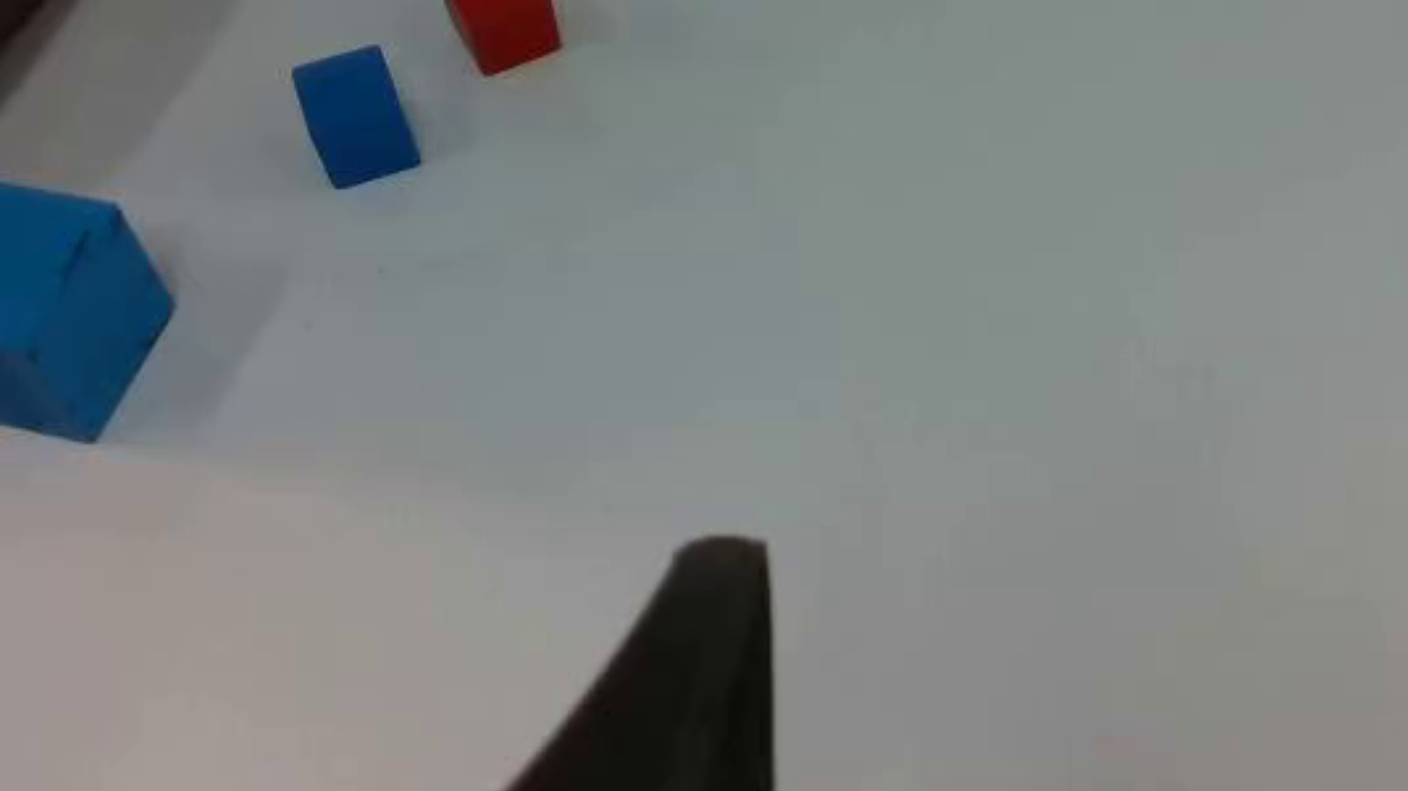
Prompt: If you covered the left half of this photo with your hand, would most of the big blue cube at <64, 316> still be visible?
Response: no

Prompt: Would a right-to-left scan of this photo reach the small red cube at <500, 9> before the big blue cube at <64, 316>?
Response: yes

